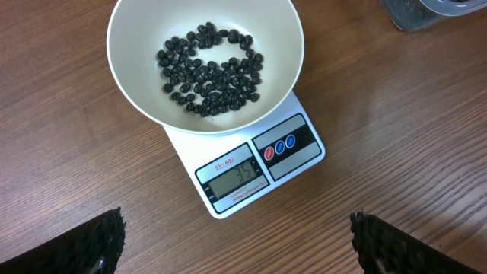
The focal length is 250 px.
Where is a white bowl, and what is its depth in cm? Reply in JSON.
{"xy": [148, 21], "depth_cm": 24.7}
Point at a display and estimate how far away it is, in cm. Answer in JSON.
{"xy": [237, 176], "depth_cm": 27.8}
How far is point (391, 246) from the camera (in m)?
0.076
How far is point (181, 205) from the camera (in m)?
0.286
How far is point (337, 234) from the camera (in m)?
0.295
